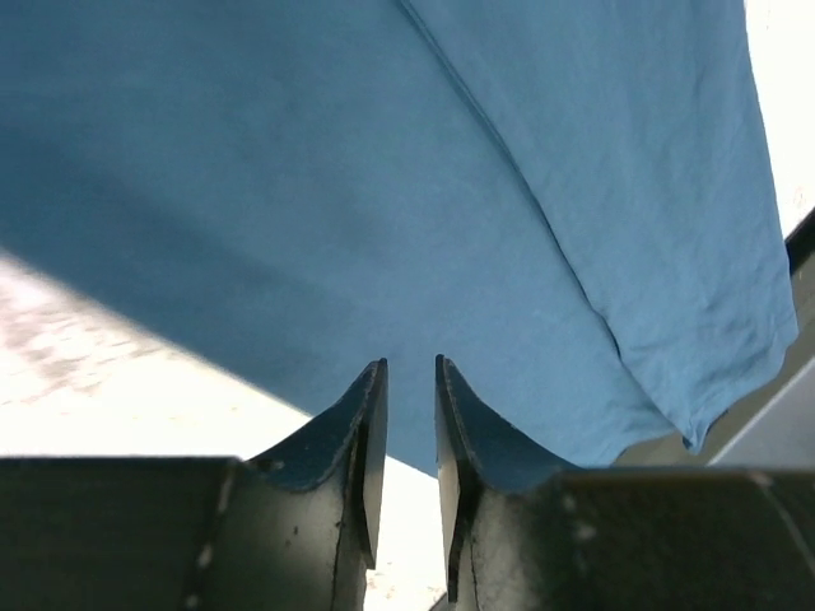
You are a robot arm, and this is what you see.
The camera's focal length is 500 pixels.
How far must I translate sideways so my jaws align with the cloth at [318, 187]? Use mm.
The side-to-side move that centers the gripper on the cloth at [318, 187] is 29 millimetres left.

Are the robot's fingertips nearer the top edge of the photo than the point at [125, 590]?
Yes.

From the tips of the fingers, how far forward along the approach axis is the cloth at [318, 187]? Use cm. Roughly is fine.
Along the tool axis, the cloth at [318, 187] sits beyond the tool tip by 5 centimetres.

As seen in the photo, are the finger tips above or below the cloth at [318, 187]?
In the photo, the finger tips are below the cloth at [318, 187].

